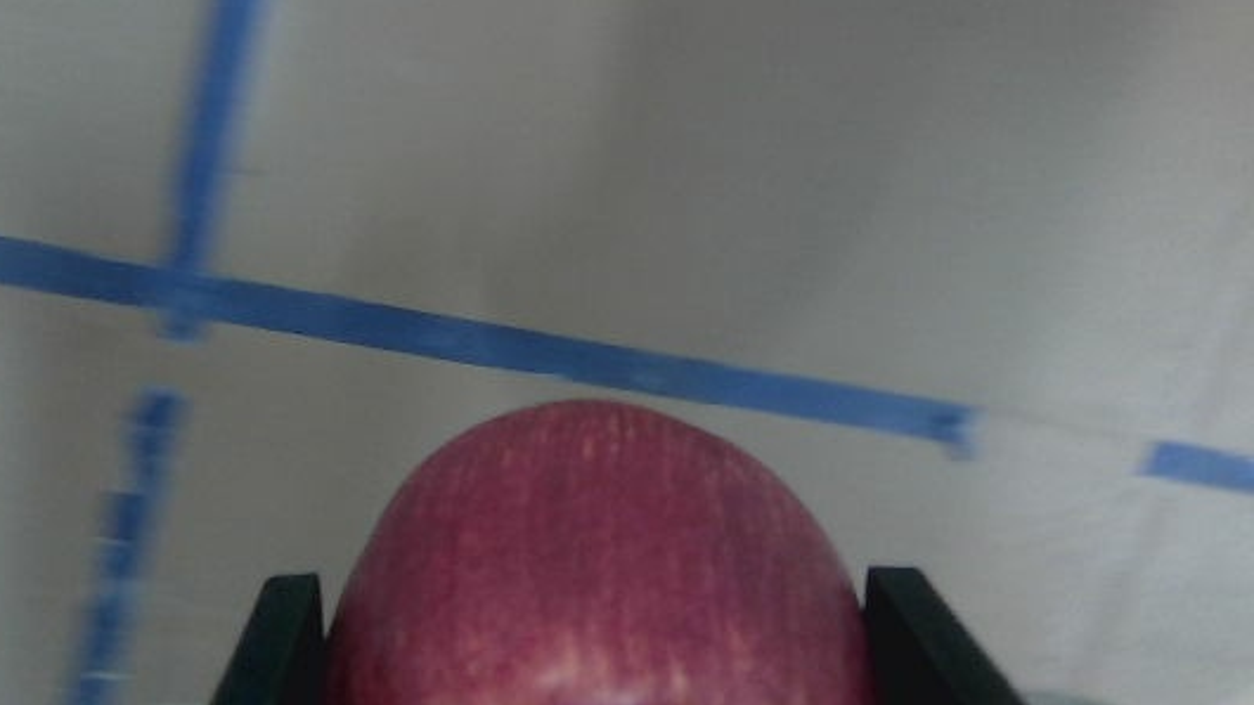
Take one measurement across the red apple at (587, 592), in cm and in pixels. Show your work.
Real size ≈ 6.6 cm
Edges: (344, 592), (852, 592)
Apparent size = 852 - 344 = 508 px
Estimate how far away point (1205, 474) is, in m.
0.28
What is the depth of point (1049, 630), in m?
0.28
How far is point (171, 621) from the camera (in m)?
0.25
